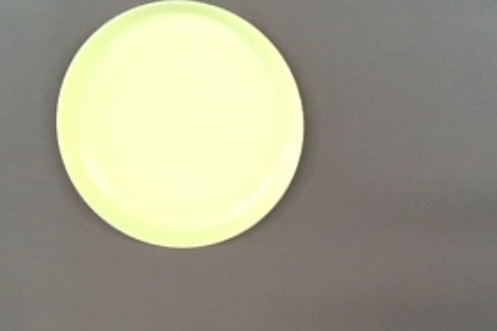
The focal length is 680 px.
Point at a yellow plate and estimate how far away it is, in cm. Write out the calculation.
Location: (180, 111)
Edge pixels: (179, 0), (179, 247)
Apparent size = 247 - 0 = 247 px
True size ~ 18.6 cm
Depth = focal length * true size / apparent size = 680 * 18.6 / 247 = 51.2 cm
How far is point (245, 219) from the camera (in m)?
0.544
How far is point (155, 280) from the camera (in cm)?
56.5
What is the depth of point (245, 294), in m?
0.572
